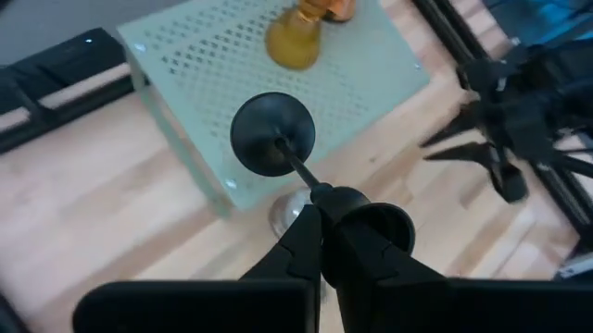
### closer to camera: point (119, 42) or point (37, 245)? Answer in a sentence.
That would be point (37, 245).

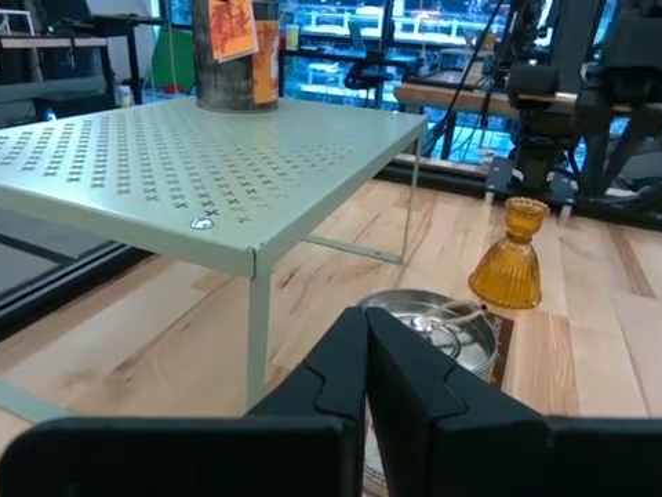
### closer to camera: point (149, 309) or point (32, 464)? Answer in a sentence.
That would be point (32, 464).

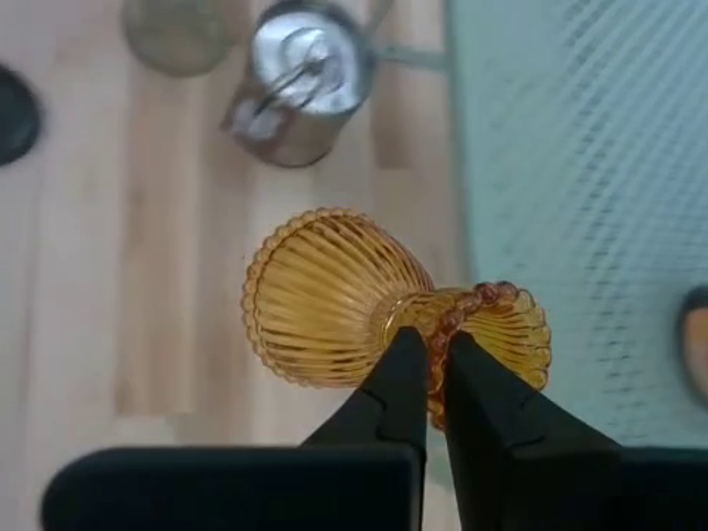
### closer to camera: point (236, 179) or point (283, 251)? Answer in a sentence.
That would be point (283, 251).

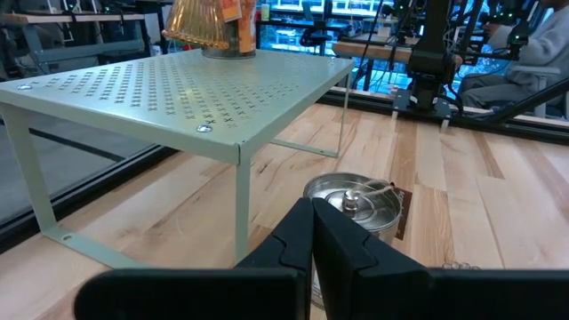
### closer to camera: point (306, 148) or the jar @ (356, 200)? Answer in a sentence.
That would be the jar @ (356, 200).

